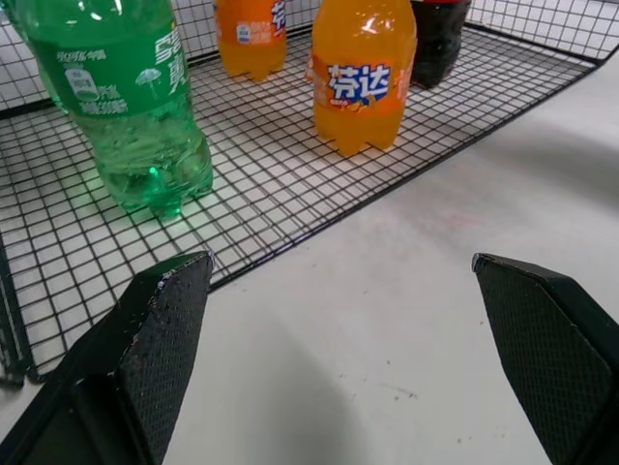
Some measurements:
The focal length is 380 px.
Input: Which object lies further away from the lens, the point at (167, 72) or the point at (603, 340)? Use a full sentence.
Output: Of the point at (167, 72) and the point at (603, 340), the more remote from the camera is the point at (167, 72).
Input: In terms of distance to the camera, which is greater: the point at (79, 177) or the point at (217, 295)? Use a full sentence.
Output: Out of the point at (79, 177) and the point at (217, 295), the one further from the camera is the point at (79, 177).
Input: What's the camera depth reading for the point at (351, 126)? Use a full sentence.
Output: Along the camera's viewing axis, the point at (351, 126) is 0.252 meters out.
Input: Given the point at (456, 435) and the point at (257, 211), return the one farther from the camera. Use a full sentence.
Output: As for the point at (456, 435) and the point at (257, 211), the farther away is the point at (257, 211).
